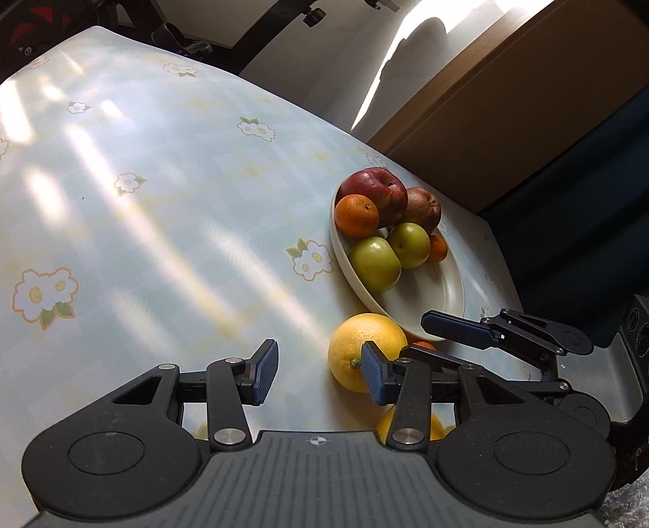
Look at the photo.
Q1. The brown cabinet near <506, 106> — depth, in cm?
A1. The camera is 39.2 centimeters from the brown cabinet near <506, 106>.

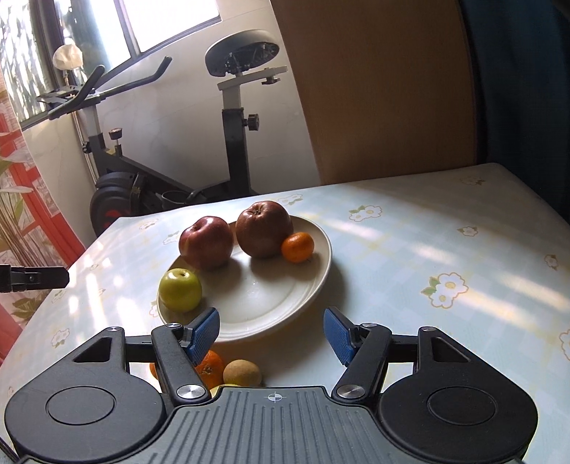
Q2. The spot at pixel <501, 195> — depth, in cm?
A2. The camera is 30.6 centimeters from the spot at pixel <501, 195>.

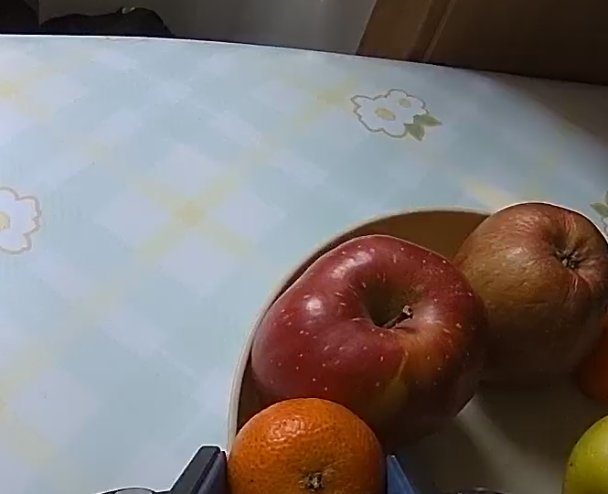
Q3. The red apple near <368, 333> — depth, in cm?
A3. The camera is 17.7 centimeters from the red apple near <368, 333>.

